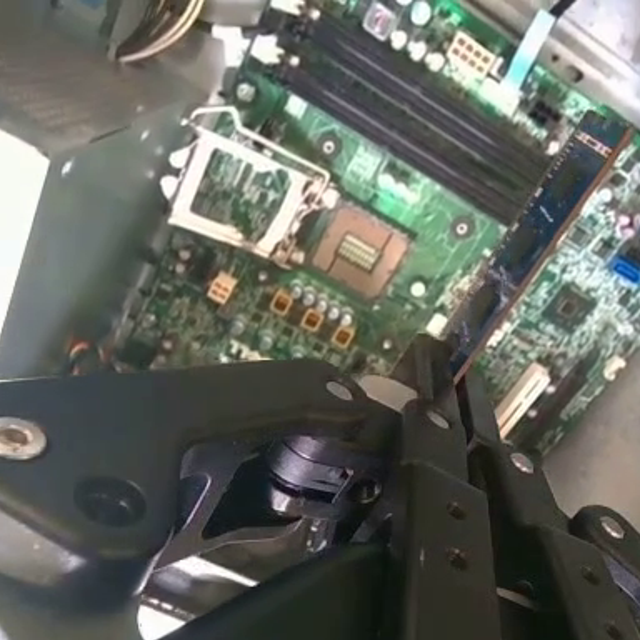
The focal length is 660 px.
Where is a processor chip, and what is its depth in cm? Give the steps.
Location: (362, 250)
Opposite edges: (325, 233), (395, 268)
Apparent span = sqrt((395 - 325)**2 + (268 - 233)**2) = 78 px
True span ~ 3.9 cm
Distance = focal length * true span / apparent span = 660 * 3.9 / 78 = 33.0 cm
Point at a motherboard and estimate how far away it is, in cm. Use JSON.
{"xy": [370, 184], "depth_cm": 31.9}
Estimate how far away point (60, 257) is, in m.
0.226
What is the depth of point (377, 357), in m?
0.366
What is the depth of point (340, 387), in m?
0.120
